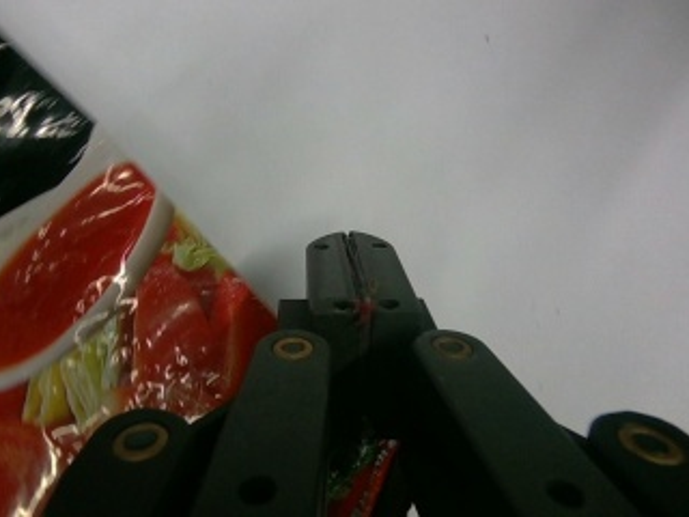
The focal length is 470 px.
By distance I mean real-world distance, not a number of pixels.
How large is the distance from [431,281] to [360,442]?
0.066 metres

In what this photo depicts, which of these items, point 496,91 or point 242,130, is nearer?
point 242,130

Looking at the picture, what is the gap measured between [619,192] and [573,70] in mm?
45

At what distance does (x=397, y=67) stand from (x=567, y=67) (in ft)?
0.202

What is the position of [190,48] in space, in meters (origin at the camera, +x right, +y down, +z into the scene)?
(-0.046, -0.063, 0.137)

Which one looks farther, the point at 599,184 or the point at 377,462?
the point at 599,184

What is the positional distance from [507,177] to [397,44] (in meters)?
0.056

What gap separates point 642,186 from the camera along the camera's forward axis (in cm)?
16.3

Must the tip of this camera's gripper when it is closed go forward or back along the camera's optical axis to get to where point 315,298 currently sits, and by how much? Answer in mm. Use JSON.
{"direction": "back", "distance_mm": 31}

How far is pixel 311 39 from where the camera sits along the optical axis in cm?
14.7

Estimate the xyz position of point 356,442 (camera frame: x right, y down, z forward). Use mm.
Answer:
(2, 32, 81)

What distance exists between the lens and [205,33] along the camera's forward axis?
0.456 ft

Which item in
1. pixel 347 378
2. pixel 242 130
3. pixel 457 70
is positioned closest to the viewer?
pixel 347 378

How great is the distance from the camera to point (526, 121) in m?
0.158

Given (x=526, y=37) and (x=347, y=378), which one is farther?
(x=526, y=37)

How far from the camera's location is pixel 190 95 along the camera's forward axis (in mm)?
133

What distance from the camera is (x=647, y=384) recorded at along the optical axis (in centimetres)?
14.6

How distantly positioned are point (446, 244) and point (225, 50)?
0.291ft

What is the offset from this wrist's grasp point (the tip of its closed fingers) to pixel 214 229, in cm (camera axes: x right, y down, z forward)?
(-3.5, -1.6, 1.2)

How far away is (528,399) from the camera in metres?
0.064

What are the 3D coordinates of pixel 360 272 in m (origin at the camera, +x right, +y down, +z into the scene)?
(0.003, 0.003, 0.091)

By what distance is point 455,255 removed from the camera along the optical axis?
141 millimetres

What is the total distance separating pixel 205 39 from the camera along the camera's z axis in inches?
5.45

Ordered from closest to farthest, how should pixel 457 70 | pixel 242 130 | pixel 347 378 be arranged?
pixel 347 378, pixel 242 130, pixel 457 70

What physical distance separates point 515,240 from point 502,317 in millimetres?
25

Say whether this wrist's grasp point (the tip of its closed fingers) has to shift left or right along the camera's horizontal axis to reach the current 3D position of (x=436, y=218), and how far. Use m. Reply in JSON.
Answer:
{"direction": "right", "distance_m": 0.028}

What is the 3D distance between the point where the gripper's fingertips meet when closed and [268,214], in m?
0.033
